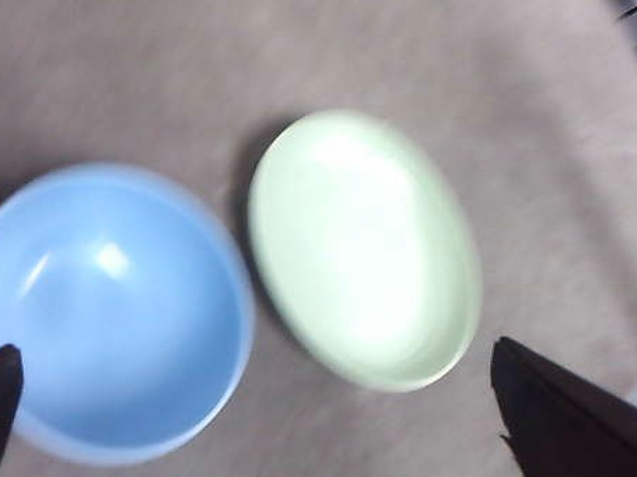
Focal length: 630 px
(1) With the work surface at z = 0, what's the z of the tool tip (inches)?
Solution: I'd estimate 8.9 in.
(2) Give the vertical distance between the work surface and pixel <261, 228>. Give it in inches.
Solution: Its height is 0.7 in.
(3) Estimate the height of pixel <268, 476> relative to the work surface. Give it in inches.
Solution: Its height is 0.0 in.
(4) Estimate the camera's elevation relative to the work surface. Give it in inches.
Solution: The camera is at 13.0 in.
